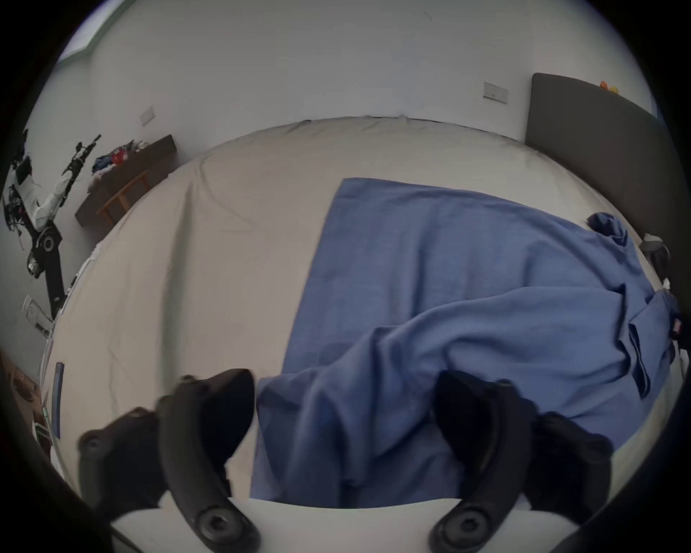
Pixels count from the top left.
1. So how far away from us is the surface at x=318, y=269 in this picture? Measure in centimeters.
I'd estimate 16.4cm.
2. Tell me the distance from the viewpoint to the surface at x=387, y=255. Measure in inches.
6.5in or so.
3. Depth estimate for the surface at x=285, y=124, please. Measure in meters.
Maybe 0.880m.
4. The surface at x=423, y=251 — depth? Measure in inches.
About 6.4in.
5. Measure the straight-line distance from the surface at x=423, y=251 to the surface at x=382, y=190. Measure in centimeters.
Approximately 11.8cm.
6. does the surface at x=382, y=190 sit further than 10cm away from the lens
Yes.
